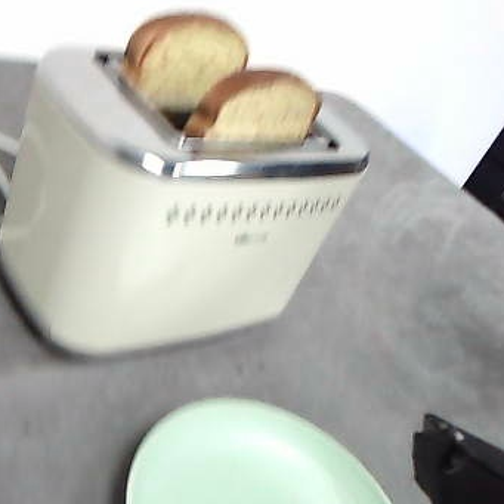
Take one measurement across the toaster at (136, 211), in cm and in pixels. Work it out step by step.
True size ≈ 24.4 cm
Opposite edges: (11, 183), (315, 253)
Size in the image = √((315 − 11)² + (253 − 183)²) = 312 px
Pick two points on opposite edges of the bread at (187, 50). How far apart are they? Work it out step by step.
True size ≈ 8.1 cm
Opposite edges: (138, 90), (223, 21)
Size in the image = √((223 − 138)² + (90 − 21)²) = 109 px
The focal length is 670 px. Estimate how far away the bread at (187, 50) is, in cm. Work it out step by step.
Distance = focal length × true size / size in the image = 670 × 8.1 / 109 = 49.8 cm
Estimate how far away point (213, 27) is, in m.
0.474
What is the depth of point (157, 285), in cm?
46.6
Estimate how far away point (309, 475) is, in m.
0.486
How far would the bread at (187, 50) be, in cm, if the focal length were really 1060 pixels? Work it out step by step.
Distance = focal length × true size / size in the image = 1060 × 8.1 / 109 = 78.8 cm
